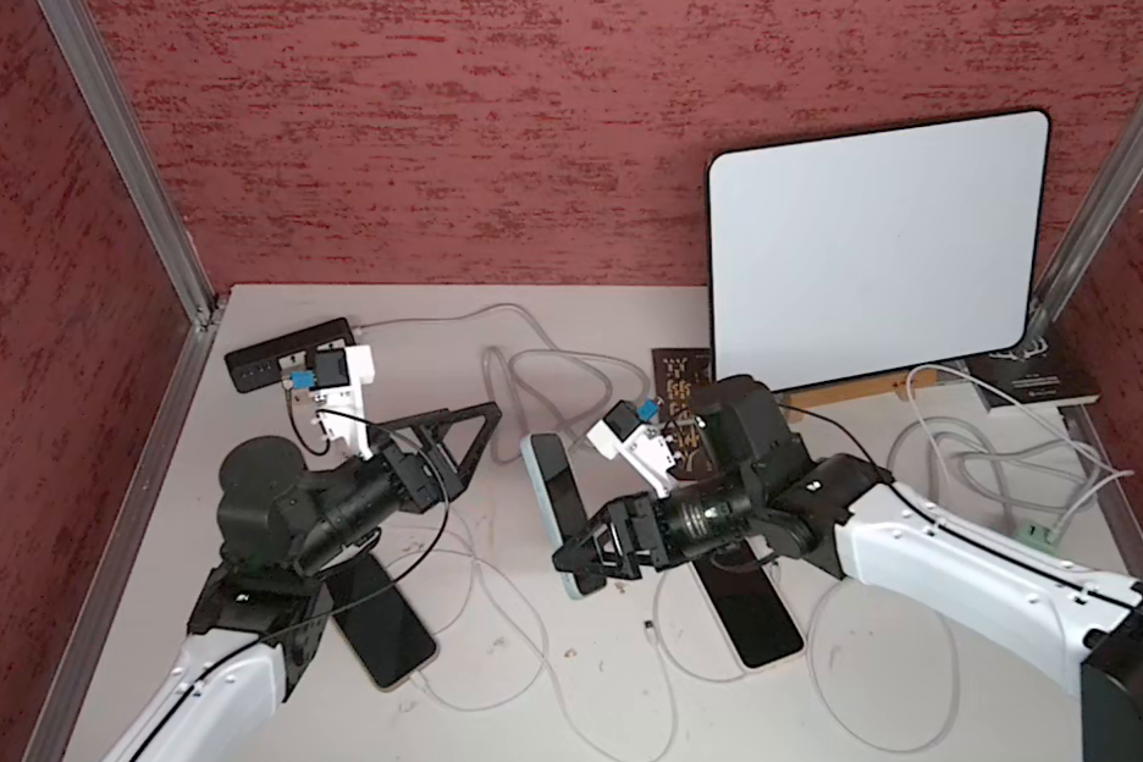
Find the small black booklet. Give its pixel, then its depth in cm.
(1044, 371), 115.1 cm
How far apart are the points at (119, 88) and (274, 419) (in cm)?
42.0
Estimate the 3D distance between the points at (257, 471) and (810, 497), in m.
0.39
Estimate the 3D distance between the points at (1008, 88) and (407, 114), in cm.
69.7
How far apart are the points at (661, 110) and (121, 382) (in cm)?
72.9
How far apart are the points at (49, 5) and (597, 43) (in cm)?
57.3
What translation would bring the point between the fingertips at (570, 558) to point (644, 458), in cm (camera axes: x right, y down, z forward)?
6.3, -9.1, -2.4
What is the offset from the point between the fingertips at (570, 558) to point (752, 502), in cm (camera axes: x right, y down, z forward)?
14.0, -6.4, -10.7
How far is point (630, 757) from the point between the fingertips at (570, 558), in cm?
22.1
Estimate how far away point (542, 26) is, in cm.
95.4
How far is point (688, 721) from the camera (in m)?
0.88
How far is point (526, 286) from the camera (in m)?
1.25
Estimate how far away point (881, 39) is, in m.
0.97
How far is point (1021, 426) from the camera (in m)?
1.11
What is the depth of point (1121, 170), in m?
1.07
